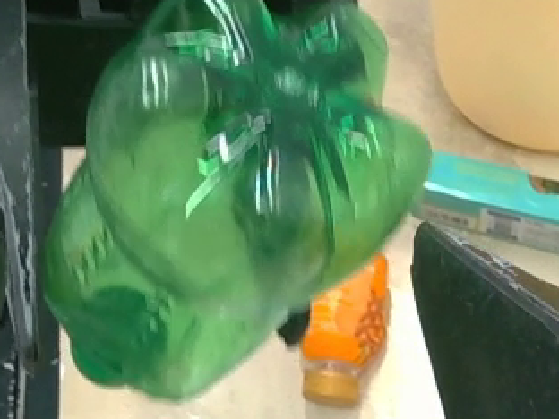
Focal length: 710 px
[request] Going by the image alone, is the green bottle at (248, 171) on the right or the left of the orange bottle at (344, 337)?
[reply] Left.
[request] Would the gripper, opening to 100 mm, be wide enough for the green bottle at (248, 171)? (yes/no)
[reply] Yes.
[request] What depth direction, closer to the camera or farther from it, takes the green bottle at (248, 171) to the orange bottle at (344, 337)?
[reply] Farther.
